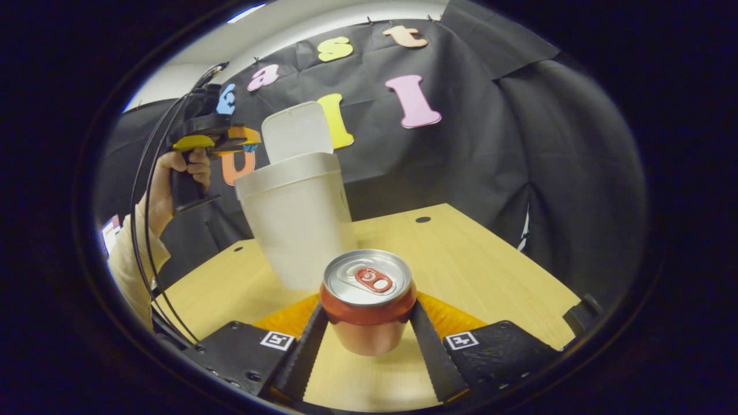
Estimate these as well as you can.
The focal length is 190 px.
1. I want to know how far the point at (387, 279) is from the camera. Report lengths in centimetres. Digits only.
10.5
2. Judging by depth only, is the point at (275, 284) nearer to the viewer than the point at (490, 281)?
no
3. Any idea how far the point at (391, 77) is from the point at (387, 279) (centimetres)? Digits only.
87.3
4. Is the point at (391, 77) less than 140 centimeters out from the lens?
yes
